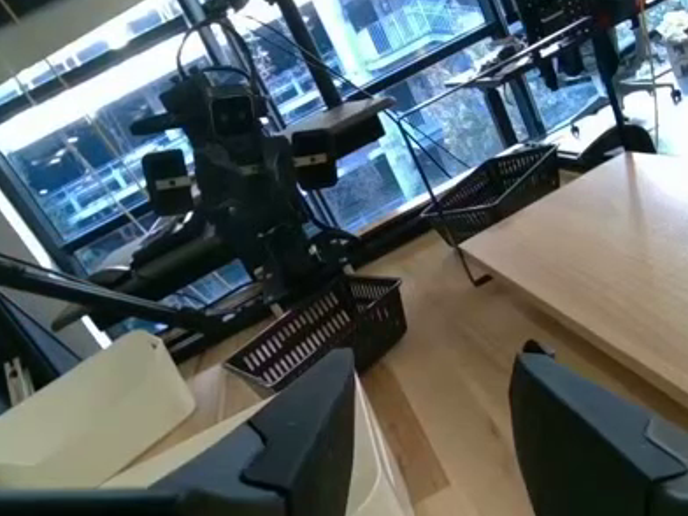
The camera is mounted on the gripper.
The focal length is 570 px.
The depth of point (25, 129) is 326 centimetres.
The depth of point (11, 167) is 329 centimetres.
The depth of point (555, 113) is 340 centimetres.
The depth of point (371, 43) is 336 centimetres.
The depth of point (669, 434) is 7 centimetres.
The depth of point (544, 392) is 8 centimetres.
